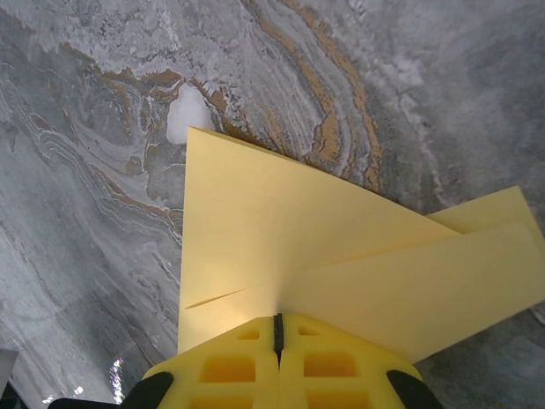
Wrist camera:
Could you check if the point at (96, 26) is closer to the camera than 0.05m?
No.
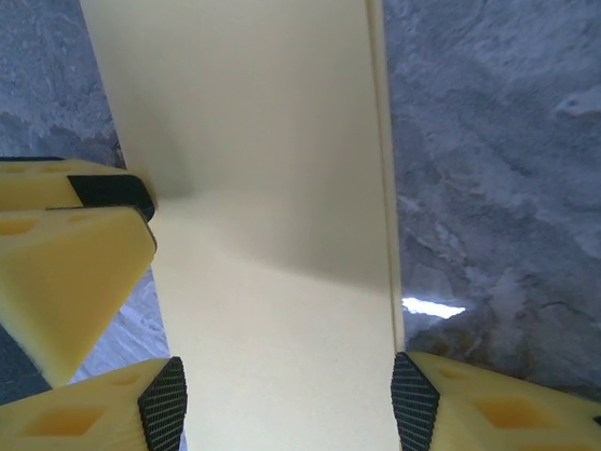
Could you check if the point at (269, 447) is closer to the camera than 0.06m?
No.
